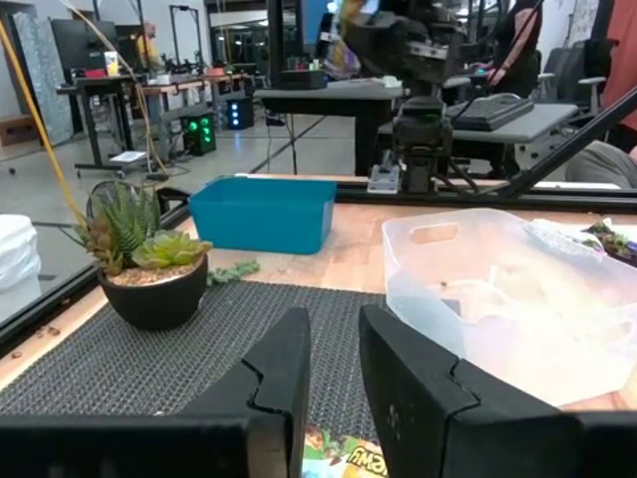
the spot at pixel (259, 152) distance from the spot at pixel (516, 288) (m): 4.33
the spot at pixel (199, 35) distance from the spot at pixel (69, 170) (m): 1.87
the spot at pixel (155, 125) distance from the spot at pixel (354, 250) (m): 4.19
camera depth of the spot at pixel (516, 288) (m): 0.45
